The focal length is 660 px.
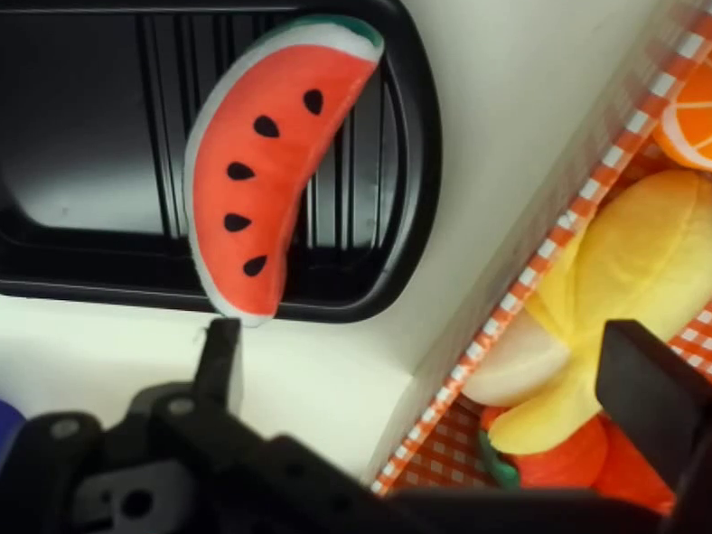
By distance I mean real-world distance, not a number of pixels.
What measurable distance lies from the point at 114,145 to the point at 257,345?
12.9cm

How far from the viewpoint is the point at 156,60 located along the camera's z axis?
285 millimetres

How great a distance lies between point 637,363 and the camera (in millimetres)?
147

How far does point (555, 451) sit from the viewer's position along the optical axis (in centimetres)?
28.5

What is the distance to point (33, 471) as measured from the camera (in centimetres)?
9.3

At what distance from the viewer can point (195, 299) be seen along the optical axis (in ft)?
1.050

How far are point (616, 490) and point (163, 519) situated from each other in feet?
0.814

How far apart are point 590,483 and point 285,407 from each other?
161 millimetres

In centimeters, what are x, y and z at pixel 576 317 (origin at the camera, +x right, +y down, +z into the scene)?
(8.1, 1.9, 25.7)

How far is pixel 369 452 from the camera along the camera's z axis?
0.385m

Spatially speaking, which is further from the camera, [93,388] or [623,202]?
[93,388]

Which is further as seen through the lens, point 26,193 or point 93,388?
point 93,388

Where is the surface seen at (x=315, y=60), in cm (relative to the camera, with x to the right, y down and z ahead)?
(-1.4, -7.2, 23.1)

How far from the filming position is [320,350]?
1.164ft

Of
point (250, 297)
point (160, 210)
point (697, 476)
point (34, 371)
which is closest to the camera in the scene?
point (697, 476)

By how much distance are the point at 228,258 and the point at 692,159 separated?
0.173 meters

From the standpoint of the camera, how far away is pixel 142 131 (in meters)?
0.303

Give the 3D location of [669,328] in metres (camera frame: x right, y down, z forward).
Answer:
(0.116, 0.023, 0.261)

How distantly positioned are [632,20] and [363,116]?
0.108 meters

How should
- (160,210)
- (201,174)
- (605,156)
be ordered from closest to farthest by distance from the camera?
(605,156)
(201,174)
(160,210)

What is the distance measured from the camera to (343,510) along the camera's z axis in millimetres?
84

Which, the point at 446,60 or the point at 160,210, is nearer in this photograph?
the point at 446,60

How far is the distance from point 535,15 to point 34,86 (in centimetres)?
22.3
